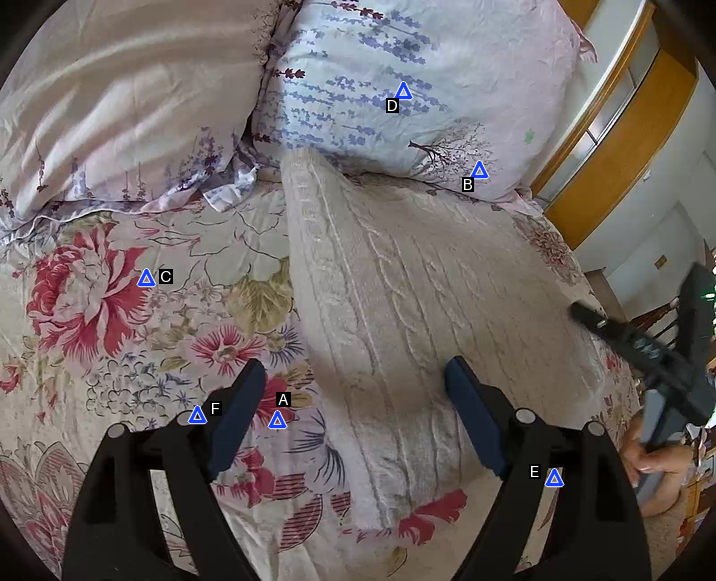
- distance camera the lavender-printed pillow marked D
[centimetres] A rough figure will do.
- 20 cm
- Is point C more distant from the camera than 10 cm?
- Yes
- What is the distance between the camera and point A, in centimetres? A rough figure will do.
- 13 cm
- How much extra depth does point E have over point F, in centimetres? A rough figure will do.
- 8 cm
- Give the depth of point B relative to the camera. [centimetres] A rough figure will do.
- 29 cm
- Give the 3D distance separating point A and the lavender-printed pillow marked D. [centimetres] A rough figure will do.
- 27 cm
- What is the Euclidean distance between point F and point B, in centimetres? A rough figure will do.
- 36 cm
